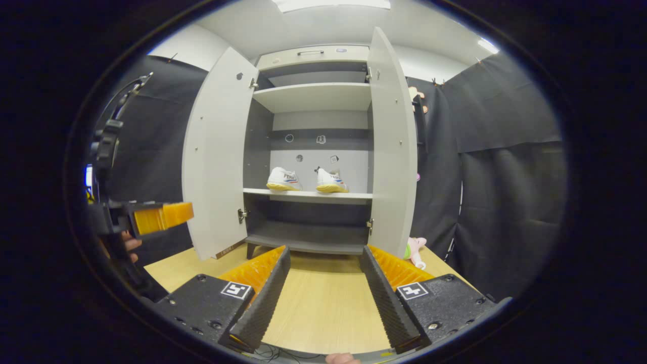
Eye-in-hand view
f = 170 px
Question: depth from camera for the surface at column 295, row 203
Answer: roughly 77.1 centimetres

Question: Judging from the image, how far is the surface at column 295, row 203 from the surface at column 250, row 138?
Answer: roughly 40.2 centimetres

Question: Please tell me whether the surface at column 380, row 228 or the surface at column 281, row 134 is farther from the camera.
Answer: the surface at column 281, row 134

Question: What is the direct line distance between the surface at column 271, row 102 and the surface at column 447, row 256?
Answer: roughly 169.4 centimetres

Question: I'd like the distance from the camera to the surface at column 447, row 256.
Answer: roughly 92.2 centimetres

Question: What depth does the camera see the surface at column 321, row 218 at?
Answer: roughly 76.2 centimetres

Question: Along the viewing direction, how far away is the surface at column 250, row 138?
Answer: roughly 58.6 centimetres

